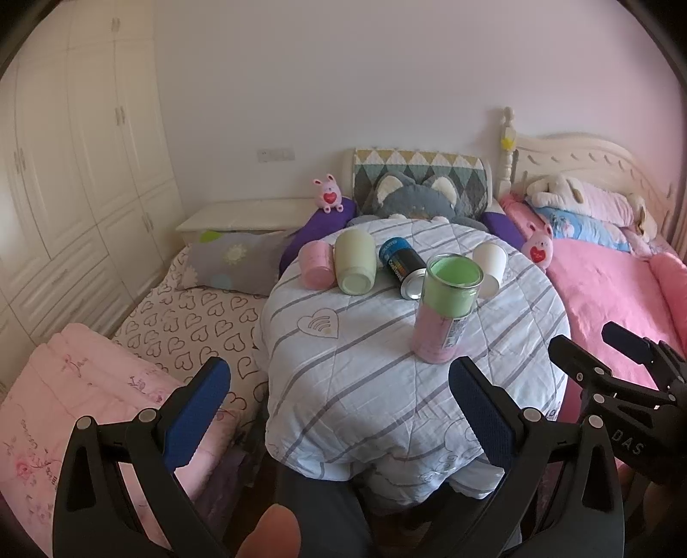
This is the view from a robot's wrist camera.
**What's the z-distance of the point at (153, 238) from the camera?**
It's 160.7 cm away.

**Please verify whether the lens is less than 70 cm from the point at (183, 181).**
no

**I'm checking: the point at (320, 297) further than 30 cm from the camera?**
yes

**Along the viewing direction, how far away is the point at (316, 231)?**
About 97.7 cm from the camera.

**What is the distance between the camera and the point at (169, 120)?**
Around 139.8 cm.

